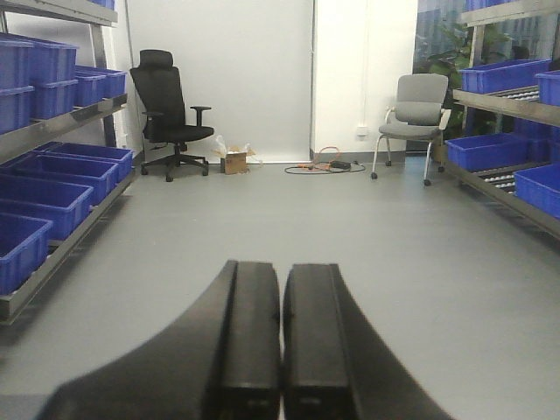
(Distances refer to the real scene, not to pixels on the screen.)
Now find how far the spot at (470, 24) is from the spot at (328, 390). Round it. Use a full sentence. Between the spot at (328, 390) and the spot at (470, 24), the distance is 3.5 metres.
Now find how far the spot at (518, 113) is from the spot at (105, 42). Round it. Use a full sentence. Between the spot at (105, 42) and the spot at (518, 113), the distance is 2.7 metres.
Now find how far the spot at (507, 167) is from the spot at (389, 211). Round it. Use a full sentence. Between the spot at (389, 211) and the spot at (507, 167), the distance is 0.9 metres.
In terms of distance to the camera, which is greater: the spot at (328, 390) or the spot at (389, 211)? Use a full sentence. Of the spot at (328, 390) and the spot at (389, 211), the one with the larger depth is the spot at (389, 211).
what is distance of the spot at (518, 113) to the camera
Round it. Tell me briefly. The camera depth at the spot at (518, 113) is 2.4 metres.
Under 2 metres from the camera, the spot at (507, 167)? No
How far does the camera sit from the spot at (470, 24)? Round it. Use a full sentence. In this image, the depth of the spot at (470, 24) is roughly 3.0 metres.
